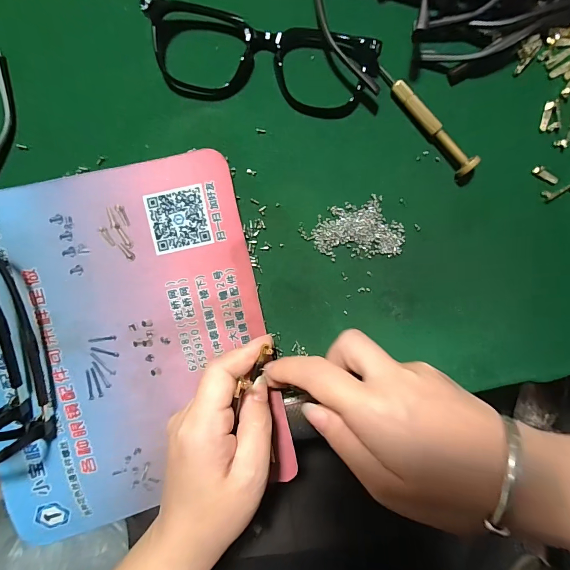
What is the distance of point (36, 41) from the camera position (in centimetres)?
21.8

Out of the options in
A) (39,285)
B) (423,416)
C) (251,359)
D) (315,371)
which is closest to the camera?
(423,416)

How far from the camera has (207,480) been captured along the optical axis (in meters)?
0.17

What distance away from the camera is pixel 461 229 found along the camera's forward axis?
247 millimetres

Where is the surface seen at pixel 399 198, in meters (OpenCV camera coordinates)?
(0.079, -0.059, 0.238)

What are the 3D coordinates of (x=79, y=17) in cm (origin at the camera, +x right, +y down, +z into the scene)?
(-12.7, -16.6, 22.0)

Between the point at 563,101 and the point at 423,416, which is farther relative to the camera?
the point at 563,101

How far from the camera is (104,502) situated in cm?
24.4

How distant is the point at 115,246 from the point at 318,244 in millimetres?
134

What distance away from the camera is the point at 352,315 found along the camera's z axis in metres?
0.24

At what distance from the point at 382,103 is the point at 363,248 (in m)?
0.10

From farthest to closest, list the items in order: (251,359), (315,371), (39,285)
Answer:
(39,285), (251,359), (315,371)

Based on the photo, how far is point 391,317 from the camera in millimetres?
246

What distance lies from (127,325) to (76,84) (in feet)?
0.51

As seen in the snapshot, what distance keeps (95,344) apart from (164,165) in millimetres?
126

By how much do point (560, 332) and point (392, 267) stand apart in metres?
0.14

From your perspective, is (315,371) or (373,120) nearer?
(315,371)

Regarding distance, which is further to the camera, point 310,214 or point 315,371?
point 310,214

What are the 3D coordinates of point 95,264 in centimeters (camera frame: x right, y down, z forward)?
(-12.5, -1.3, 22.9)

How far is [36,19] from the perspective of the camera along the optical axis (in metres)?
0.22

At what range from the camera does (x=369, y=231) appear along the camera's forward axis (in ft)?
0.78

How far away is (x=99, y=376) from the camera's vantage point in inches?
9.18

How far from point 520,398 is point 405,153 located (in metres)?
1.16
